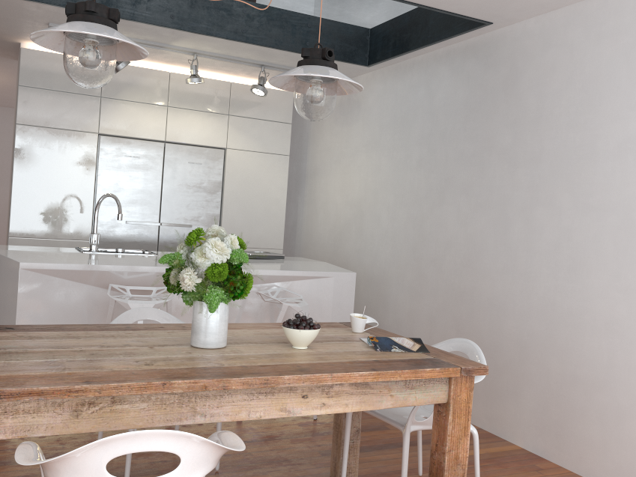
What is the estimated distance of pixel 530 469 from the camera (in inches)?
136

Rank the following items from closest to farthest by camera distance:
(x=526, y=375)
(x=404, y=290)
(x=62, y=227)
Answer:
(x=526, y=375) < (x=404, y=290) < (x=62, y=227)

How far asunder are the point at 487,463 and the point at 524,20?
2.56 meters

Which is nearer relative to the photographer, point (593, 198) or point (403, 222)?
point (593, 198)

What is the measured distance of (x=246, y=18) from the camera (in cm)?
492

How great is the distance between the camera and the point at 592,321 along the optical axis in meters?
3.38

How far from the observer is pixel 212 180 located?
6147 millimetres

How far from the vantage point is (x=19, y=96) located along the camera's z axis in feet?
17.7

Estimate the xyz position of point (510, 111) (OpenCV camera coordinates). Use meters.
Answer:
(1.18, -0.77, 4.01)

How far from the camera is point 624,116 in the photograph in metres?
3.26

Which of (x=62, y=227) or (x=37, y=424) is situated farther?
(x=62, y=227)

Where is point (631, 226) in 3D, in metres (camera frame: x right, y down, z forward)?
(1.53, -0.06, 3.20)

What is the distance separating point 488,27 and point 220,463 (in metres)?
3.00

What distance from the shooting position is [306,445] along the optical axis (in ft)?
11.9

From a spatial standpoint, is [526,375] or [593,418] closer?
[593,418]

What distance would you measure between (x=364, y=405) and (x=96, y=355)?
90 centimetres

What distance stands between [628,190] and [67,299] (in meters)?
3.10

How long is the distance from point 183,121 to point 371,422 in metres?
3.27

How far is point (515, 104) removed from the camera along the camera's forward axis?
157 inches

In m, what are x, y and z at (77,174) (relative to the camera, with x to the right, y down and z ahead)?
(-2.02, -0.54, 5.63)

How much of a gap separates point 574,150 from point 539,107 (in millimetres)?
395

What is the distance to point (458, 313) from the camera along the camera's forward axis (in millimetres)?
4375

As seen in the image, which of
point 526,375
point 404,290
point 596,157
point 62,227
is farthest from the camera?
point 62,227
